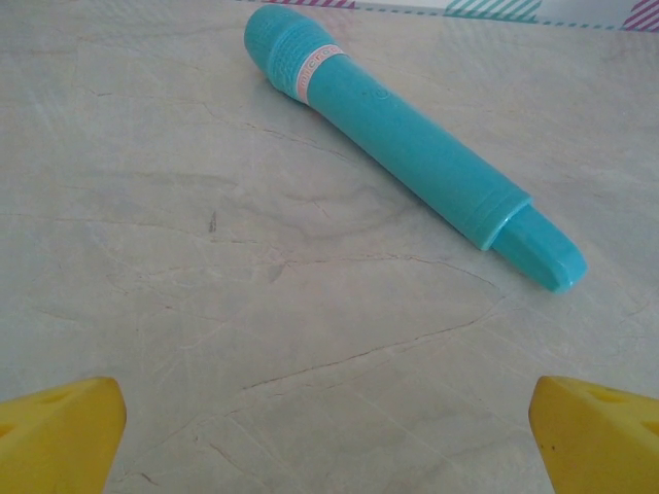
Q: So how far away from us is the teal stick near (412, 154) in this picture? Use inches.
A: 7.8 inches
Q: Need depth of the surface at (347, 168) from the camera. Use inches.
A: 8.9 inches
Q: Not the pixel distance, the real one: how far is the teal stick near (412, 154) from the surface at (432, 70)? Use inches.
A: 5.5 inches
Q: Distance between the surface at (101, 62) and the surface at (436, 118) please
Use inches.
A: 9.2 inches
